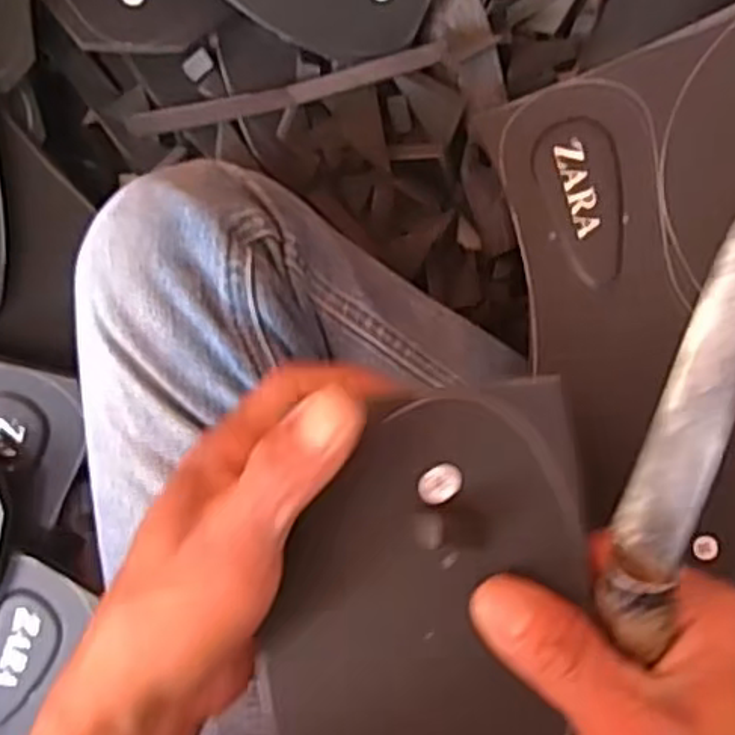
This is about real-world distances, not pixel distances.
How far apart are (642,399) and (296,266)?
0.172m

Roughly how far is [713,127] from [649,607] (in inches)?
9.75

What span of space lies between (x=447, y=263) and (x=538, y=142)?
79 mm

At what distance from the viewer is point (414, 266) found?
17.72 inches

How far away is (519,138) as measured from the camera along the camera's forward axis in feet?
1.388

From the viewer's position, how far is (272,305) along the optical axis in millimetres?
365

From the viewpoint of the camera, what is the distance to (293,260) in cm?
38.2

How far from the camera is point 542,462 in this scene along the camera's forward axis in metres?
0.261

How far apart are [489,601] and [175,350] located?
172 mm

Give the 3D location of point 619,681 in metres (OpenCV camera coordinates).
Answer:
(0.071, 0.088, 0.238)

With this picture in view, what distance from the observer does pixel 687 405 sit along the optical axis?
0.211 m

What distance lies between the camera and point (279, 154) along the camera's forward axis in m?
0.450

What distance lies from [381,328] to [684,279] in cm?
14.3

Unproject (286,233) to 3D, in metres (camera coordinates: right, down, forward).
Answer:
(-0.034, -0.058, 0.382)

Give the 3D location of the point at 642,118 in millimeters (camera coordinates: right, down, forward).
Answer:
(129, -116, 406)

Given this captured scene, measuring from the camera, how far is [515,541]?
0.860ft

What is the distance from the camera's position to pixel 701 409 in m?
0.207
